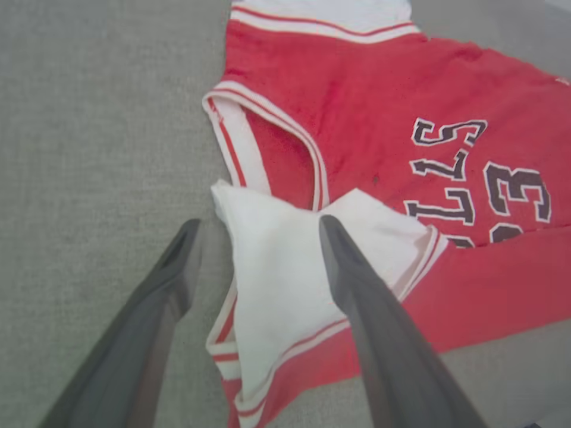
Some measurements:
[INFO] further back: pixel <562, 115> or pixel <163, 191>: Pixel <562, 115>.
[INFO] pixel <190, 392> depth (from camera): 152 millimeters.
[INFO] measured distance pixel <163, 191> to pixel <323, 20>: 187 millimeters.
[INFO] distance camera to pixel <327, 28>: 228 millimeters.
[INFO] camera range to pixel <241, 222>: 157 millimeters.
